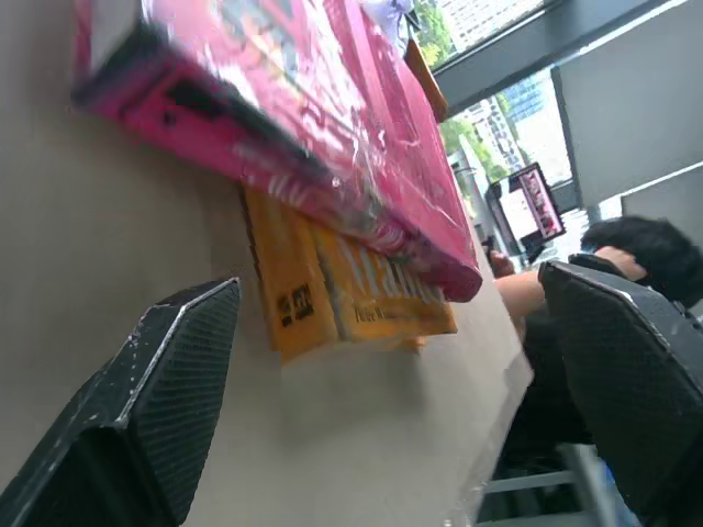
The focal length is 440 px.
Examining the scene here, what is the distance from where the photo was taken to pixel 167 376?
2.58 inches

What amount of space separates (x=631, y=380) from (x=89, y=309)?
0.375 ft

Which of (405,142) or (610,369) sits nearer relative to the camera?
(610,369)

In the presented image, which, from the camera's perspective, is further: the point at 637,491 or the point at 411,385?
the point at 411,385

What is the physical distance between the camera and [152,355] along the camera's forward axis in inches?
2.56

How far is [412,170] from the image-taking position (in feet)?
0.76

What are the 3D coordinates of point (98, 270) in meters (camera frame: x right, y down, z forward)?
(-0.065, 0.001, 0.110)

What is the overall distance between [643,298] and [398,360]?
0.20 m

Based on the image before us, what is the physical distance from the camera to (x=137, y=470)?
2.38 inches

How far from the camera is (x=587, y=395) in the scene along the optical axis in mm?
81

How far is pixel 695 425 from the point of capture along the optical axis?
0.186 ft

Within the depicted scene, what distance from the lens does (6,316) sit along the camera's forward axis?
0.294ft

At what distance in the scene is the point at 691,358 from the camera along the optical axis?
61mm

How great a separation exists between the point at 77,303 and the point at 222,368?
4.2cm

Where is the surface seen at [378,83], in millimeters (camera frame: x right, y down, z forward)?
(15, -98, 234)

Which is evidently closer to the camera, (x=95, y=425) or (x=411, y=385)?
(x=95, y=425)

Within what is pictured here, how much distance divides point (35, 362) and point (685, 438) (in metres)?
0.12

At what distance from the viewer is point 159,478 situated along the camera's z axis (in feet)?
0.21

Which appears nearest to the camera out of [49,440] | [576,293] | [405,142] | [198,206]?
[49,440]

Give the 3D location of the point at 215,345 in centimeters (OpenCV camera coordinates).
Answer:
(-2.7, 1.6, 8.6)

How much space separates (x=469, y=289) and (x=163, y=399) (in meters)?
0.25

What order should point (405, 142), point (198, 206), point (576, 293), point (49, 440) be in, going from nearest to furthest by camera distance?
point (49, 440)
point (576, 293)
point (198, 206)
point (405, 142)
